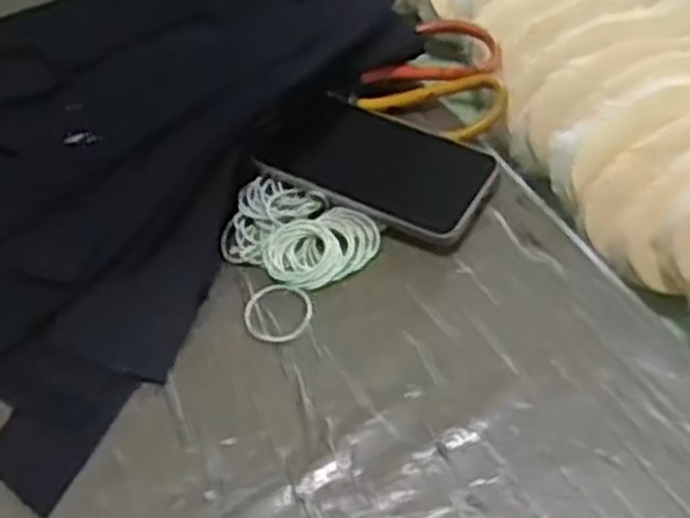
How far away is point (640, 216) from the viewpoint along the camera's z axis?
0.56m

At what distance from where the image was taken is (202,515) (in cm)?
48.4

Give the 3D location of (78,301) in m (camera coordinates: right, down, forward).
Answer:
(-0.162, 0.026, 0.566)

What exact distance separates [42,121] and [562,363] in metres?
0.40

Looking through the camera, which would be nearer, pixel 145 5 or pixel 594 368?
pixel 594 368

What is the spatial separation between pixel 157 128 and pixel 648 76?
1.087 feet

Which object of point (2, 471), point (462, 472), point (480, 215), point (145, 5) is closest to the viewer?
point (462, 472)

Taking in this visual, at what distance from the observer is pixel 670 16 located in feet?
2.14

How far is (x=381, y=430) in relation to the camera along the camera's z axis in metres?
0.50

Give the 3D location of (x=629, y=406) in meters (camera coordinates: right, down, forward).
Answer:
(0.150, 0.078, 0.476)

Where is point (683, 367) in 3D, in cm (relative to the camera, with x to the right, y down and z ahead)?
(18.1, 5.8, 48.2)

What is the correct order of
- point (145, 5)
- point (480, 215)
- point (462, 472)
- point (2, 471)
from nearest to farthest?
point (462, 472), point (2, 471), point (480, 215), point (145, 5)

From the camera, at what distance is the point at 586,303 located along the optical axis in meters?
0.52

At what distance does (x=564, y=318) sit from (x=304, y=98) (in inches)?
9.57

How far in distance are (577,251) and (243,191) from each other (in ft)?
0.72

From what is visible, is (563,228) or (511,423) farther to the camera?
(563,228)

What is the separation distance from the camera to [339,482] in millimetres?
483

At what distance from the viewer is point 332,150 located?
0.61 meters

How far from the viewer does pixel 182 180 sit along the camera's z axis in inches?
23.77

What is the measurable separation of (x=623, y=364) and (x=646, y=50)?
0.24m

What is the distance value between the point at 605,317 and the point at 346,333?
150 millimetres

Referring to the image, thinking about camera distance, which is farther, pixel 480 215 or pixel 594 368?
pixel 480 215

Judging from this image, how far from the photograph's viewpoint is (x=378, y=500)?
472 mm
